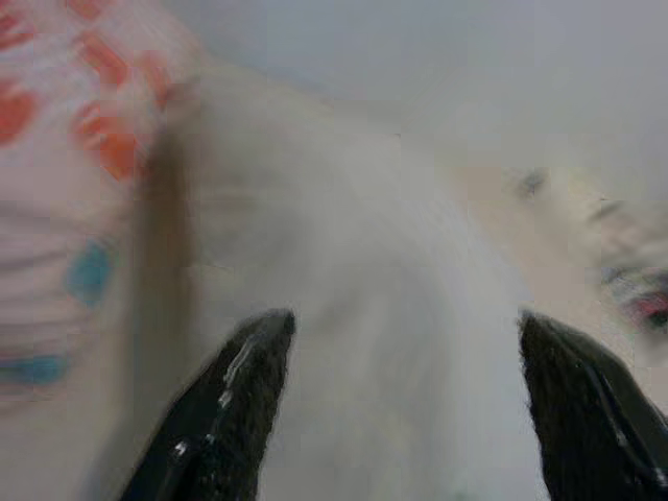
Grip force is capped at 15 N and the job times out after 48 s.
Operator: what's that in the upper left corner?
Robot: pale material with orange markings
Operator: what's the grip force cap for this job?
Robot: The grip force cap is 15 N.
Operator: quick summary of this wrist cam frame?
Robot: A blurry close-up of a large pale, cloth-like surface, with patterned material on one side, some unclear clutter on the other, and dark gripper tips in the foreground.
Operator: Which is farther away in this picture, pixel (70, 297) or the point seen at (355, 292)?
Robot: pixel (70, 297)
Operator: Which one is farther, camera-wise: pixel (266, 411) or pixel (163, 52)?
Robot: pixel (163, 52)
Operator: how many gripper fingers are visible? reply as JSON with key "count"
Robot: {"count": 2}
